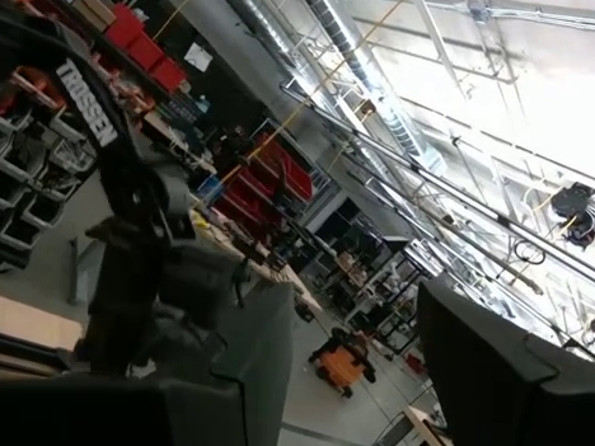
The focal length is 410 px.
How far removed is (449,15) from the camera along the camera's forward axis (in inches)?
136.08

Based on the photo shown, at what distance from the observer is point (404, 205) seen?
5.689 metres

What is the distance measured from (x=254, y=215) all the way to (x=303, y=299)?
2.613 metres

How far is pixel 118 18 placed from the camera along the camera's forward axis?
6.148 feet

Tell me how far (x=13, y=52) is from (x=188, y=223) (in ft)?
0.782

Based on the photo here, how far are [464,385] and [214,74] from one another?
5379mm

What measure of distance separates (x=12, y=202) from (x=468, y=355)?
234.4 centimetres

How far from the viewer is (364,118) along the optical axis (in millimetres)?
5556

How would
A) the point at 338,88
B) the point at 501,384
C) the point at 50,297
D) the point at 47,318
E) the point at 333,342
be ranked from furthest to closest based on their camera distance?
1. the point at 338,88
2. the point at 333,342
3. the point at 50,297
4. the point at 47,318
5. the point at 501,384

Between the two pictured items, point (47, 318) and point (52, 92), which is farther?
point (52, 92)

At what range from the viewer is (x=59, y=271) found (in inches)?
95.60

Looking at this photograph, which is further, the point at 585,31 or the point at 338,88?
the point at 338,88

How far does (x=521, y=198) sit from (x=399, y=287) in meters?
2.017

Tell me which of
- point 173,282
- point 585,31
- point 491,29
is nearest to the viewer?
point 173,282

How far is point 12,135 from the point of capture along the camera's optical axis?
1.884 metres

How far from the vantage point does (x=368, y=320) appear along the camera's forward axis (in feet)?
19.399

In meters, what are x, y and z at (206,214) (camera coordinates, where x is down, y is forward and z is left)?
(-0.056, 2.676, 0.585)

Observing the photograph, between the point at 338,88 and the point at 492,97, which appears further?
the point at 338,88

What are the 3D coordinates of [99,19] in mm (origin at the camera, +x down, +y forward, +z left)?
(-898, 1836, 872)

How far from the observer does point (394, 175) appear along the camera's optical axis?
5.663 metres

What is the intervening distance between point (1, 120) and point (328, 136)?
4.300 meters

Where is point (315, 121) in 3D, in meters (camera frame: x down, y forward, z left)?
(-1.397, 5.645, -0.260)

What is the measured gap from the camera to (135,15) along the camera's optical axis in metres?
1.904
